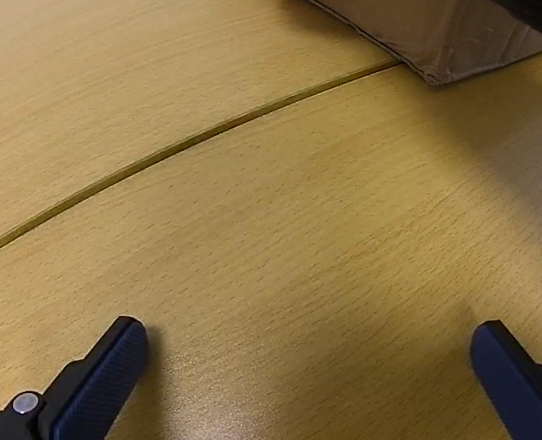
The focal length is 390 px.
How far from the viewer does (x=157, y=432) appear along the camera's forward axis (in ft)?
0.383

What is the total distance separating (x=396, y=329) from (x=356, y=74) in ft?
0.497

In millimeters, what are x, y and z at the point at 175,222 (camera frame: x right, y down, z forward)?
(-42, 1, 166)

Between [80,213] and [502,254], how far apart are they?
0.642 ft

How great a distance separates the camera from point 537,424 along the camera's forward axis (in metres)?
0.064

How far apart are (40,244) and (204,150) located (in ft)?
0.315

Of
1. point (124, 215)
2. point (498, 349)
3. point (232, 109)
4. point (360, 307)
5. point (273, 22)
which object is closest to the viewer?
point (498, 349)

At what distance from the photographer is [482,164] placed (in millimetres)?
170

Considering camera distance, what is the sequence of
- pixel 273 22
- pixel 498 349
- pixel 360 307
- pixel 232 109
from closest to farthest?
pixel 498 349 → pixel 360 307 → pixel 232 109 → pixel 273 22

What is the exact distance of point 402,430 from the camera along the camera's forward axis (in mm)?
111

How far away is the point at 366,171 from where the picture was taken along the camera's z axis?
0.173 meters

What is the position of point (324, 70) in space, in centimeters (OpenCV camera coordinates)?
(3.1, -9.0, 21.7)

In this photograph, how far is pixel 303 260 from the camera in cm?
15.0

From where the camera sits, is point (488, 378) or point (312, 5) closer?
point (488, 378)

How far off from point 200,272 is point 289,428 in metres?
0.070

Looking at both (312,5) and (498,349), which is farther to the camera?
(312,5)

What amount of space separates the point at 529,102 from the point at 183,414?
254 millimetres

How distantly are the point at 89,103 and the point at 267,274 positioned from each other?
16.7 centimetres

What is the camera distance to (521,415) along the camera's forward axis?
0.072 meters

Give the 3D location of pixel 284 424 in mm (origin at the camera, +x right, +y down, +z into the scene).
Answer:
(3, 69, 117)

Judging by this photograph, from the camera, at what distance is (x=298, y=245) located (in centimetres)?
15.5

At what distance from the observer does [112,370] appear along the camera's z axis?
98 millimetres

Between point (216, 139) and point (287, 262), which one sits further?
point (216, 139)
